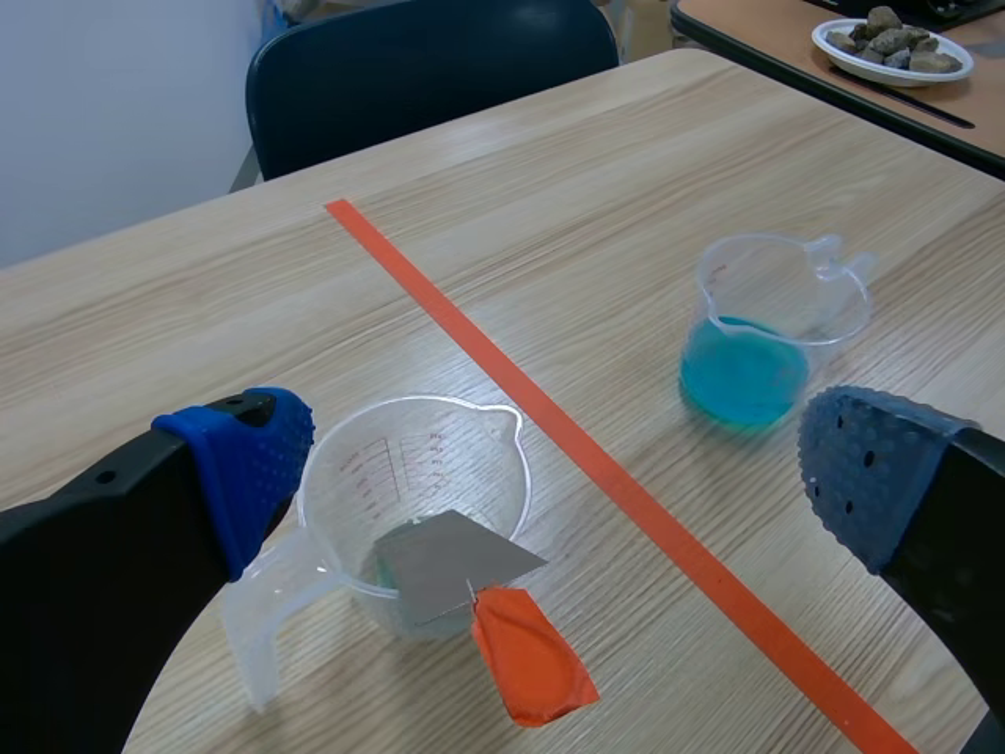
Width across the blue liquid at [745, 377], please. -> approx. 7.2 cm
